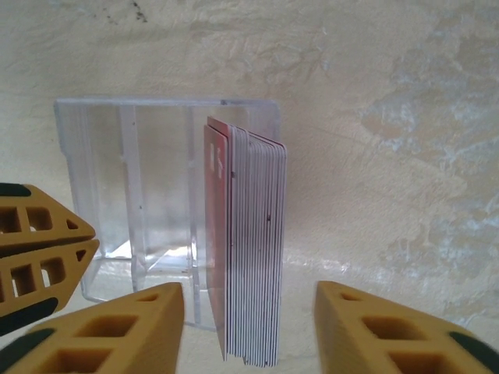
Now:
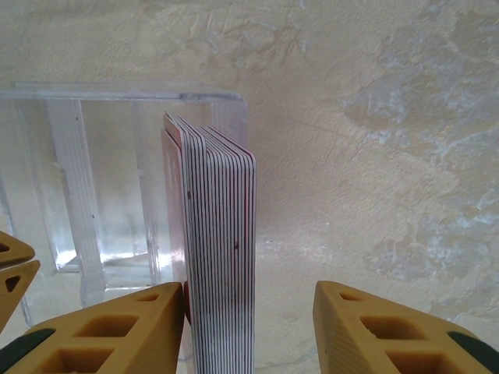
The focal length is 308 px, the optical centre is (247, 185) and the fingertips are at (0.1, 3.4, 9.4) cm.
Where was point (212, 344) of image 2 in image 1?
[244, 304]
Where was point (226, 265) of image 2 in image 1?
[260, 234]
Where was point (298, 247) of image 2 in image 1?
[318, 243]
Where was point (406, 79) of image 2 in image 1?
[416, 94]
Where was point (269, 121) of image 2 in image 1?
[294, 128]
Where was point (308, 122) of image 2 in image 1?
[328, 130]
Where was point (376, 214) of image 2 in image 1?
[390, 215]
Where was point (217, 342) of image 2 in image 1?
[248, 302]
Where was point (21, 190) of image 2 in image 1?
[83, 184]
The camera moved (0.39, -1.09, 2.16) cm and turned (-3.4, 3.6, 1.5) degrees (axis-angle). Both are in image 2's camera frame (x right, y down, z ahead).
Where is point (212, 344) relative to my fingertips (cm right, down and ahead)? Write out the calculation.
In image 1: (244, 304)
Lens distortion: small
Corrected for the turn = (244, 304) rotated by (3.4, -3.6, -1.5) degrees = (228, 284)
Shift in y = 284 - 344 = -60 px
Pixels from centre = 284 - 185 = 99 px
Depth = (focal length × move down - pixels from centre × move ahead) / shift = (308 × (-1.09) - 99 × 2.16) / (-60) = (-335.72 - 213.84) / (-60) = -549.56 / (-60) = 9.2 cm
Right of the camera = (x - centre x) × depth / focal length = (212 - 247) × 9.2 / 308 = -1.0 cm
Down from the camera = (y - centre y) × depth / focal length = (344 - 185) × 9.2 / 308 = 4.7 cm
From the fingertips = (right, down, depth) - fingertips = (-1.0, 4.7, 9.2) - (0.1, 3.4, 9.4) = (-1.1, 1.3, -0.2) cm
Would closing now pinch that exact spot? maybe
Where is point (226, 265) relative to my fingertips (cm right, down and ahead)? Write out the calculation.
In image 1: (260, 234)
Lens distortion: small
Corrected for the turn = (260, 234) rotated by (3.4, -3.6, -1.5) degrees = (242, 215)
Shift in y = 215 - 265 = -50 px
Pixels from centre = 215 - 185 = 30 px
Depth = (focal length × move down - pixels from centre × move ahead) / shift = (308 × (-1.09) - 30 × 2.16) / (-50) = (-335.72 - 64.8) / (-50) = -400.52 / (-50) = 8.0 cm
Right of the camera = (x - centre x) × depth / focal length = (226 - 247) × 8.0 / 308 = -0.5 cm
Down from the camera = (y - centre y) × depth / focal length = (265 - 185) × 8.0 / 308 = 2.1 cm
From the fingertips = (right, down, depth) - fingertips = (-0.5, 2.1, 8.0) - (0.1, 3.4, 9.4) = (-0.6, -1.3, -1.4) cm
Would closing now pinch that exact spot? maybe
